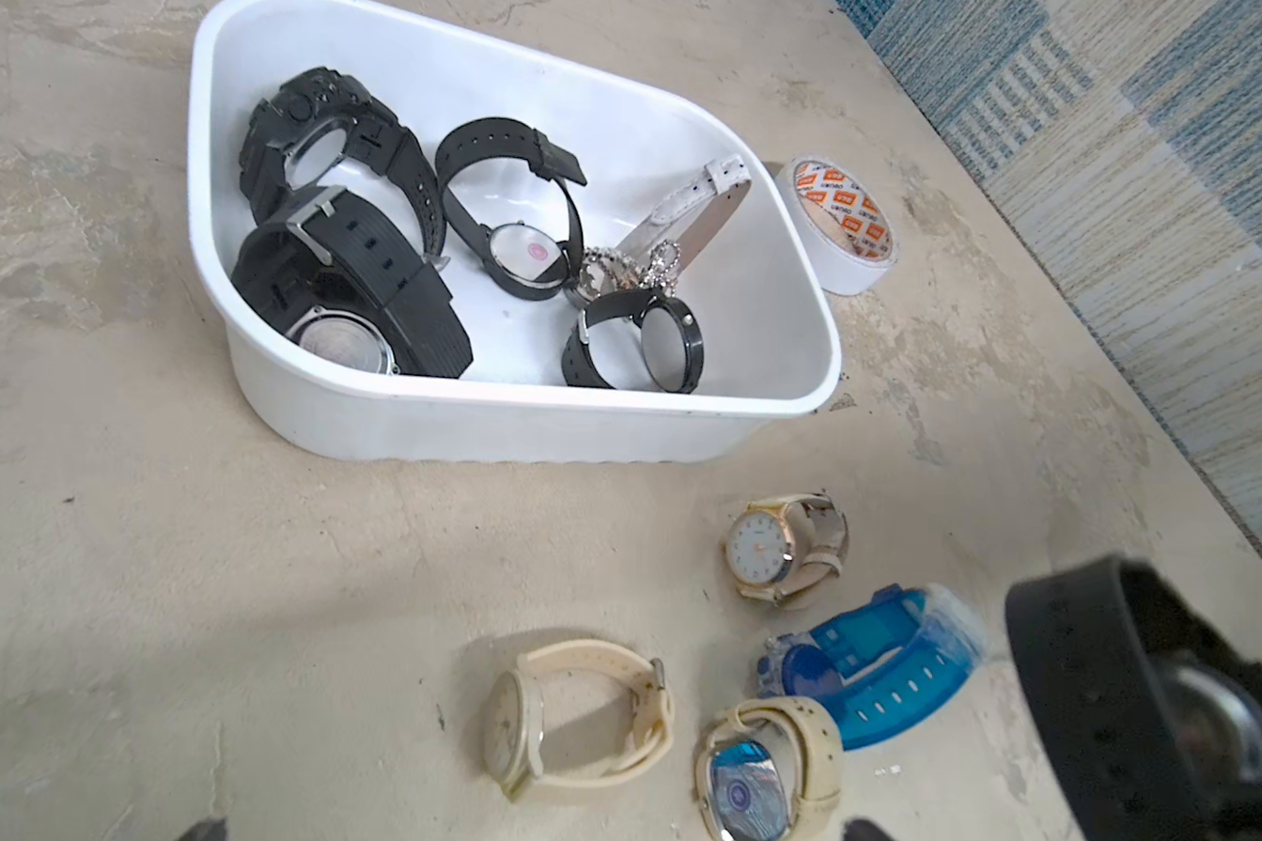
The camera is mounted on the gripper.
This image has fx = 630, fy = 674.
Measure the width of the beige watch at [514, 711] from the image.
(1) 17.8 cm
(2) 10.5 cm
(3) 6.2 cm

3

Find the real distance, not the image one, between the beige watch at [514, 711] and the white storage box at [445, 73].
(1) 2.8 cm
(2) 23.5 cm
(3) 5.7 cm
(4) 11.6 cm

2

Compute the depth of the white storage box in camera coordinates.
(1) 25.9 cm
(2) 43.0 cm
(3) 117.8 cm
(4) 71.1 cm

1

